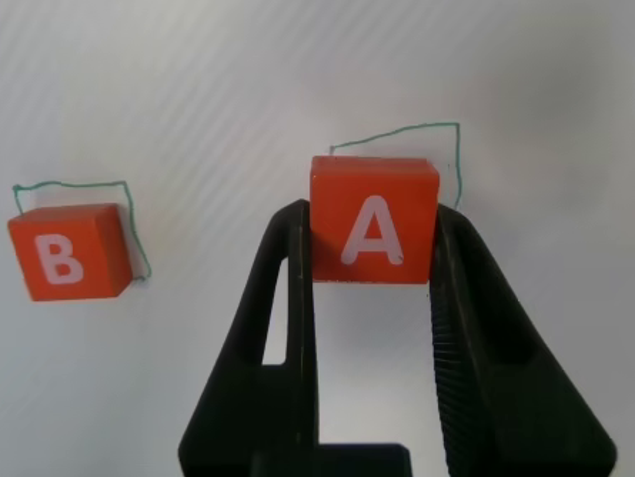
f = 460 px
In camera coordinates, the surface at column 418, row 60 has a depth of 0.140 metres.
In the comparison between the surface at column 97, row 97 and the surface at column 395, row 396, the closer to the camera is the surface at column 97, row 97.
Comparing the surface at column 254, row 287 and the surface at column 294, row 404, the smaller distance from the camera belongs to the surface at column 294, row 404.
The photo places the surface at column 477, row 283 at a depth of 0.098 metres.
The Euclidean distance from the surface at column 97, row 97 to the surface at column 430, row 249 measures 0.114 metres.
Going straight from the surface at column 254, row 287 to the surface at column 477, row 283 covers 0.047 metres.
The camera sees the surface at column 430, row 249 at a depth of 0.115 metres.
